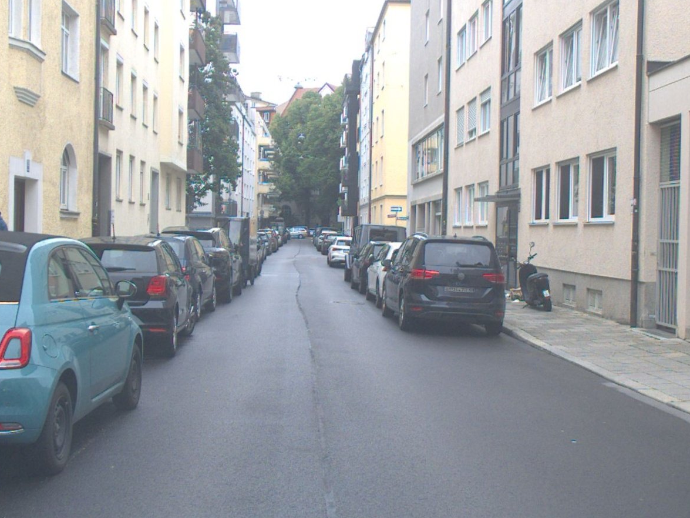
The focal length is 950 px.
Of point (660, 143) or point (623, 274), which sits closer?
point (660, 143)

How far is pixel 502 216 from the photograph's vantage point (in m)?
27.9

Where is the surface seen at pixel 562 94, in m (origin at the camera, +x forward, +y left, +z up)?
(21.50, -4.91, 3.54)

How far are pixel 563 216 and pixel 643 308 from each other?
217 inches

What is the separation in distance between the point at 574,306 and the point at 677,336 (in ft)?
18.0

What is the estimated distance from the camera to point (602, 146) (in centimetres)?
1855

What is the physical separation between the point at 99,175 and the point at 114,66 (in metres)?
3.29

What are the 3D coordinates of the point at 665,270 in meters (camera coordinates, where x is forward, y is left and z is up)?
(16.03, -5.34, -0.19)

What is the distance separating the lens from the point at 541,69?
940 inches

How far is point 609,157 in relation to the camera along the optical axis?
60.7 ft

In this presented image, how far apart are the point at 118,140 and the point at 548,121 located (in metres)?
14.0

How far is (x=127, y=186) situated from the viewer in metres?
31.6

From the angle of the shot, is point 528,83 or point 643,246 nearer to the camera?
point 643,246

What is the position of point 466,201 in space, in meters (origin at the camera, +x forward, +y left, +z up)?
(33.31, -4.25, 1.93)

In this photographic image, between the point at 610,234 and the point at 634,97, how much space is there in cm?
258

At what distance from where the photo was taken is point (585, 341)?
14.8 metres

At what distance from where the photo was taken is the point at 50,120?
2133cm

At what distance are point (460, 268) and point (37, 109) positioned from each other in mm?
10088

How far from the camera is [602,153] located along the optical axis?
18.8 meters

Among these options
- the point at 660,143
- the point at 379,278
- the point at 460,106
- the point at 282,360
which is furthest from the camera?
the point at 460,106

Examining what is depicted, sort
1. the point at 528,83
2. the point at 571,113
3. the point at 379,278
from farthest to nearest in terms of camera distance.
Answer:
the point at 528,83 > the point at 379,278 > the point at 571,113

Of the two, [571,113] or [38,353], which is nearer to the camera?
[38,353]

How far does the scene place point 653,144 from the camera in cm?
1587
